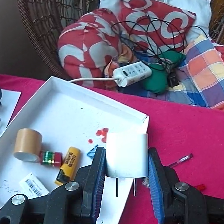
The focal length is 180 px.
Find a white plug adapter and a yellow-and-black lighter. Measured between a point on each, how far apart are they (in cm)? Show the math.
White plug adapter: at (126, 159), depth ~ 10.3 cm
Yellow-and-black lighter: at (68, 165), depth ~ 30.3 cm
Offset across the image ~ 12.5 cm
Depth offset = 30.3 - 10.3 = 20.0 cm
Distance = sqrt(offset across the image**2 + depth offset**2) = sqrt(12.5**2 + 20.0**2) = 23.6 cm
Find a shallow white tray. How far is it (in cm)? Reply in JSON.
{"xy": [57, 91], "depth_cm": 42.3}
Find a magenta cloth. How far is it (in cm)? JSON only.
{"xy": [215, 141], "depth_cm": 45.6}
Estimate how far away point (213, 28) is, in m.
0.801
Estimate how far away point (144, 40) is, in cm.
74.3
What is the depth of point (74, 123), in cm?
38.6
